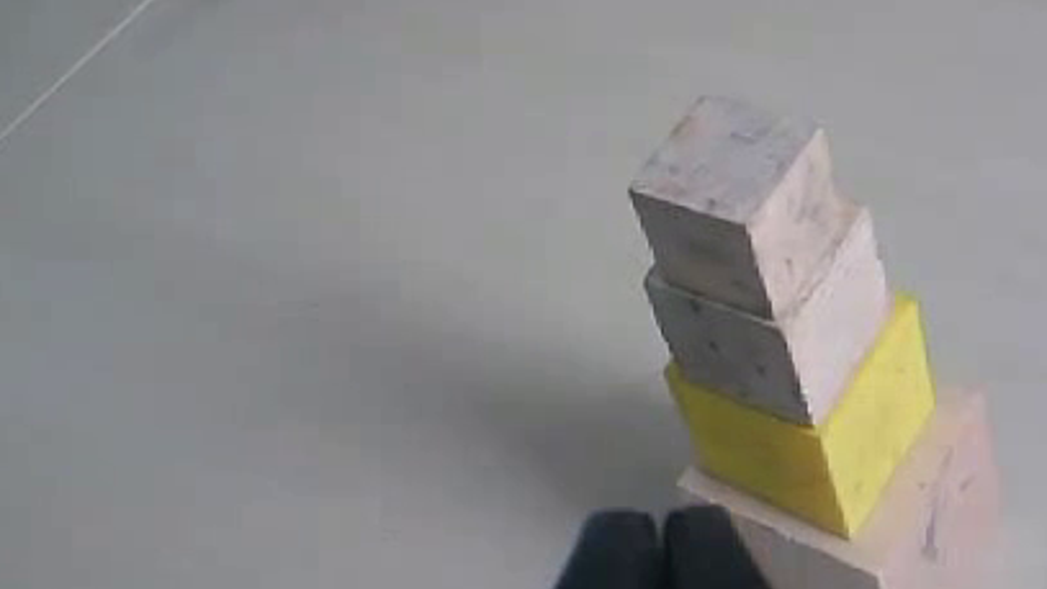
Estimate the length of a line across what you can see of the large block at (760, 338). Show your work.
True size ≈ 6.6 cm
Endpoints: (678, 363), (888, 301)
Size in the image = sqrt((888 - 678)^2 + (363 - 301)^2) = 219 px
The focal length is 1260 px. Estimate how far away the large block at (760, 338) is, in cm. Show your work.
Distance = focal length * true size / size in the image = 1260 * 6.6 / 219 = 38.0 cm
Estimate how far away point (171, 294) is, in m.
0.73
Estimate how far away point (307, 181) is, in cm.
76.1
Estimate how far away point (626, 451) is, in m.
0.56
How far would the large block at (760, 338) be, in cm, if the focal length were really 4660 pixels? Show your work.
Distance = focal length * true size / size in the image = 4660 * 6.6 / 219 = 140.4 cm
